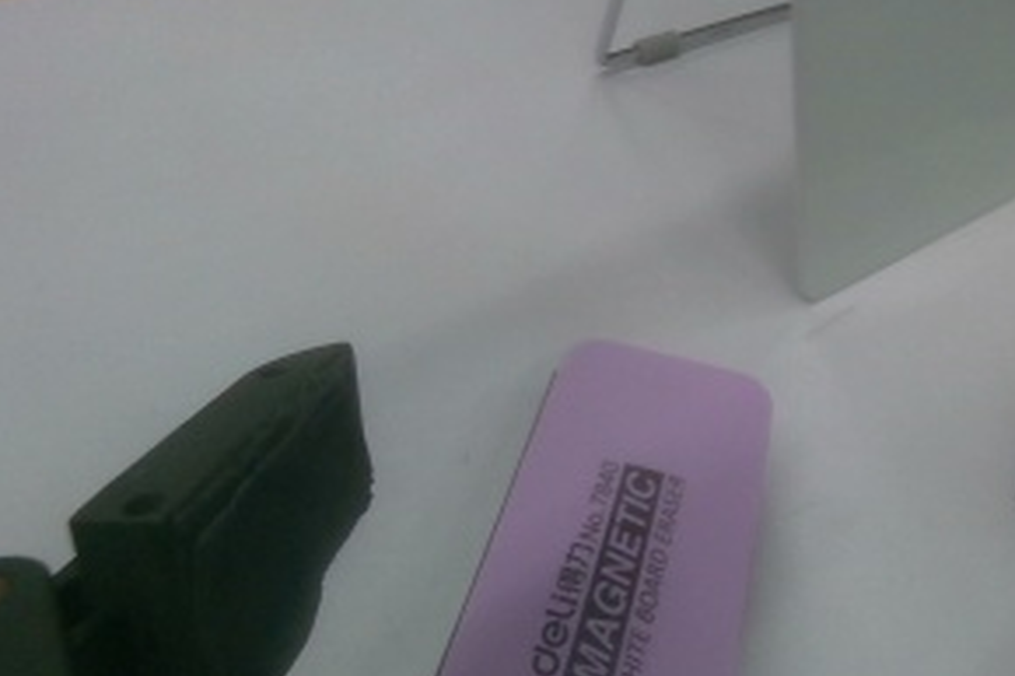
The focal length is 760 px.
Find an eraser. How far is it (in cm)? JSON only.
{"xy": [593, 653], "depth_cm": 13.7}
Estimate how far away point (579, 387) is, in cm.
17.5
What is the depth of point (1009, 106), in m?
0.25
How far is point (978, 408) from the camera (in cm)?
21.4
